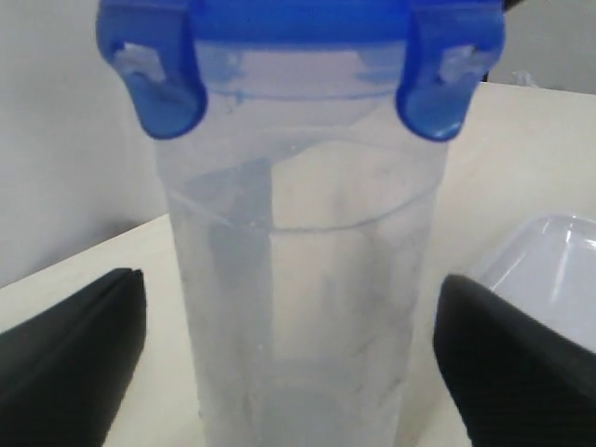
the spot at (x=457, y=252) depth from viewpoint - 32.3 cm.
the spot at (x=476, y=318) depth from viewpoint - 9.4 cm.
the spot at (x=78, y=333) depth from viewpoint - 8.0 cm.
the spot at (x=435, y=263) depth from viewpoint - 31.3 cm.
